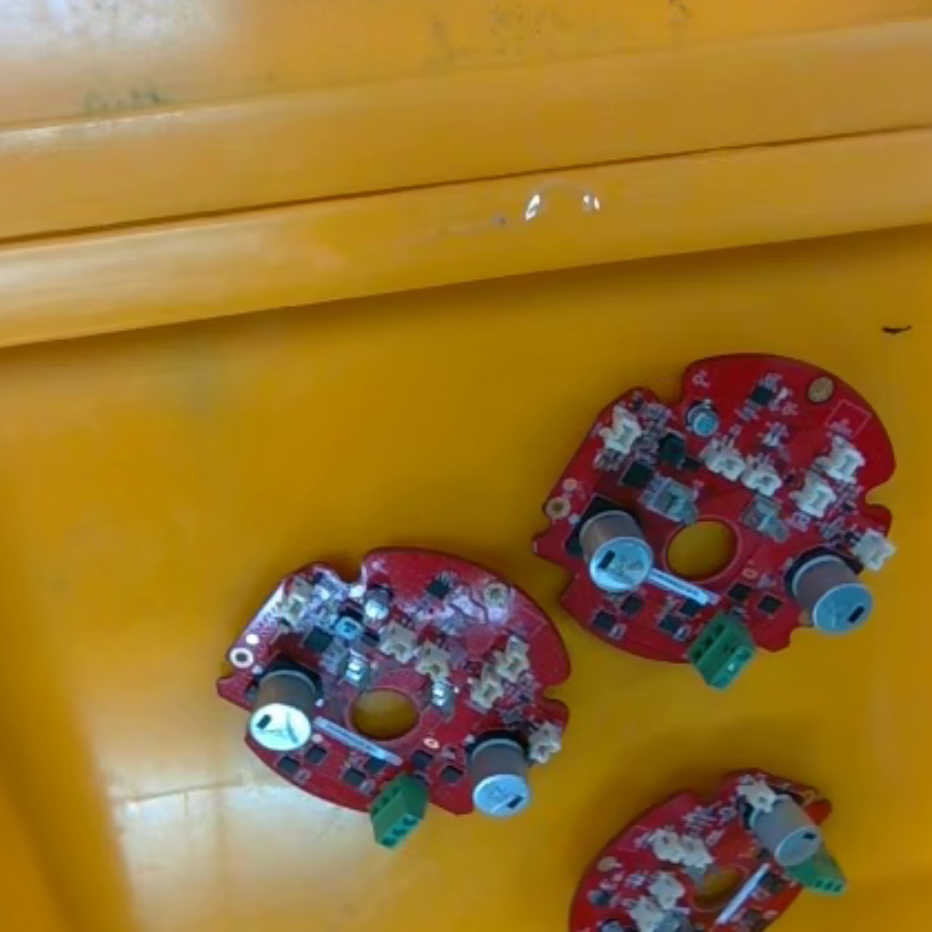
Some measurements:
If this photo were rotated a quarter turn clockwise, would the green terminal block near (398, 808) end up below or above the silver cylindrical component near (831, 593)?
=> Above
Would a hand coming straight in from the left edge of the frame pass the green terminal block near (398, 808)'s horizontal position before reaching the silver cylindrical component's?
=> Yes
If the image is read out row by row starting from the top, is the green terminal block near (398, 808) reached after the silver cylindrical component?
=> Yes
